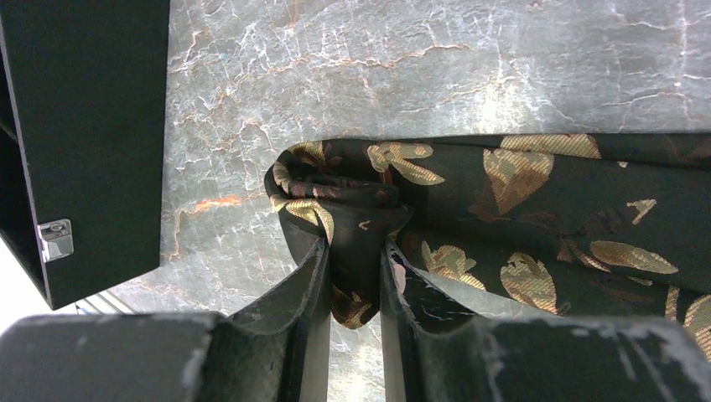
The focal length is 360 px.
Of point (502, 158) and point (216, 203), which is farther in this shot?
point (216, 203)

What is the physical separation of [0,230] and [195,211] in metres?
0.174

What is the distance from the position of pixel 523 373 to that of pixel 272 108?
0.577 ft

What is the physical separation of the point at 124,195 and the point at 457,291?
230mm

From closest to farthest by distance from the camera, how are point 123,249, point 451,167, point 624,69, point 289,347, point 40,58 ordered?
point 289,347 < point 624,69 < point 451,167 < point 40,58 < point 123,249

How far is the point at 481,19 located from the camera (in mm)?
119

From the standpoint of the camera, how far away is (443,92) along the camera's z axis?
0.435 feet

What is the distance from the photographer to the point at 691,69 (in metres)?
0.094

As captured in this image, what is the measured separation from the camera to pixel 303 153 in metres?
0.168

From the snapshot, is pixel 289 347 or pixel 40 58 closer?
pixel 289 347

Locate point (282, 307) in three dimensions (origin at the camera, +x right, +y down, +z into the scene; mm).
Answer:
(-17, 24, 80)

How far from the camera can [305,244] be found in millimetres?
154

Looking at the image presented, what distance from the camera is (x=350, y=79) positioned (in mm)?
153

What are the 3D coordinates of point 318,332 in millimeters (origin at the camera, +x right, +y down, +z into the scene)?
(-10, 31, 87)

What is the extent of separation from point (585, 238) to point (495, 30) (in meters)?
0.072

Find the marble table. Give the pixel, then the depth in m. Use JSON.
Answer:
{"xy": [420, 75], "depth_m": 0.136}

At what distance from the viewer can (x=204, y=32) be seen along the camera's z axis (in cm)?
19.8

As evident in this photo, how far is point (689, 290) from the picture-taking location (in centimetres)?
10.2

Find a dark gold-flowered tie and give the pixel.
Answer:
(536, 201)
